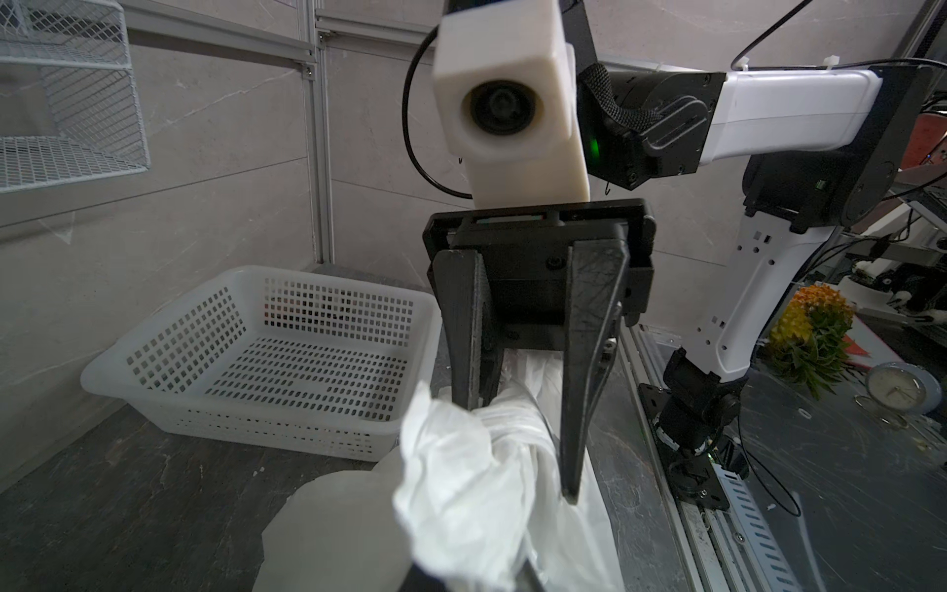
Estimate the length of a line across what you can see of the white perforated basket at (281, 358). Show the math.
Actual size ~ 25.6 cm
Edges: (247, 443), (272, 268)
Size in pixels = sqrt((272 - 247)**2 + (443 - 268)**2) = 177 px
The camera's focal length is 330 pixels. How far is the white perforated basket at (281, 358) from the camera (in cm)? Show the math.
Distance = focal length * actual size / size in pixels = 330 * 25.6 / 177 = 47.7 cm
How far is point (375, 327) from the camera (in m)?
0.567
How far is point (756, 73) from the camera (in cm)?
24.6
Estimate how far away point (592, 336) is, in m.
0.114
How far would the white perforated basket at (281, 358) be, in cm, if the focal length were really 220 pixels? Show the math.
Distance = focal length * actual size / size in pixels = 220 * 25.6 / 177 = 31.8 cm
